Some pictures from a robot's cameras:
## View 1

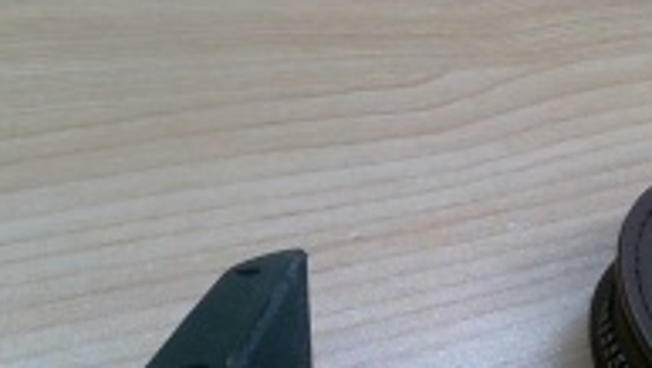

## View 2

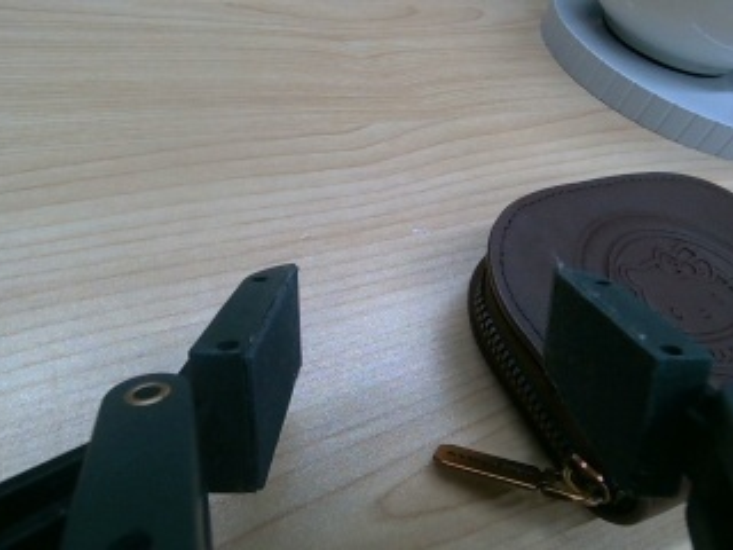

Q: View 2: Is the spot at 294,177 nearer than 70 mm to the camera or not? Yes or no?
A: no
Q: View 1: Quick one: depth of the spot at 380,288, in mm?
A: 149
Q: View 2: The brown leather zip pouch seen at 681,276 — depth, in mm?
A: 136
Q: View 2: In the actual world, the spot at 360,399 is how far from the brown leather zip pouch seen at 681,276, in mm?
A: 95
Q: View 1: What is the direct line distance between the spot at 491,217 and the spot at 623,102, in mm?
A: 65
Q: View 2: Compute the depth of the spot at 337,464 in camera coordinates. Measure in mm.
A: 115
